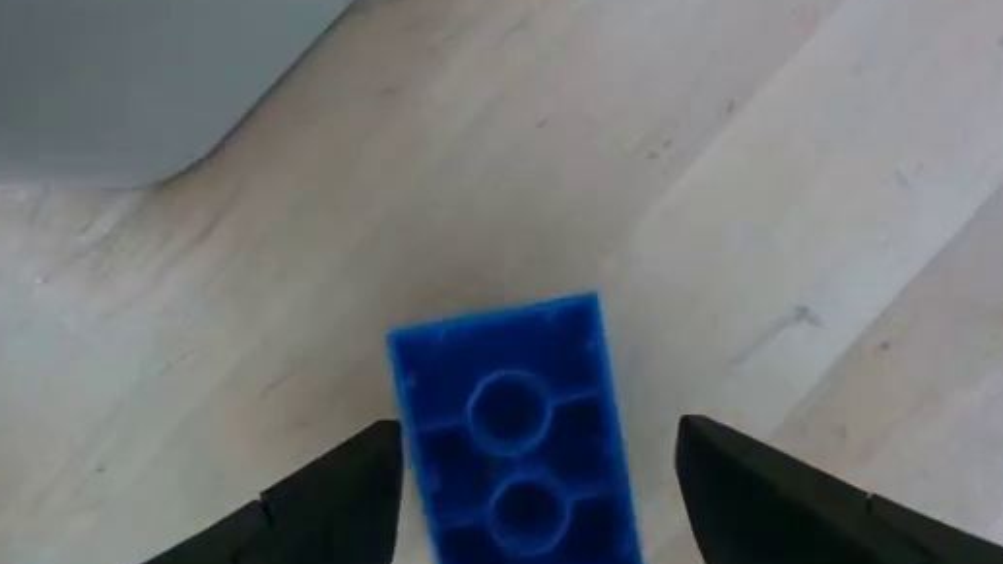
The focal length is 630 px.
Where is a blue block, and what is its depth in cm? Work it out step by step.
Position in the image: (501, 371)
Edges: (418, 481), (620, 442)
Apparent span = sqrt((620 - 418)^2 + (481 - 442)^2) = 206 px
True span ≈ 3.1 cm
Depth = focal length * true span / apparent span = 630 * 3.1 / 206 = 9.5 cm
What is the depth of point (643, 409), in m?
0.118
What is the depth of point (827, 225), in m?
0.116
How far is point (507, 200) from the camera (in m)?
0.113
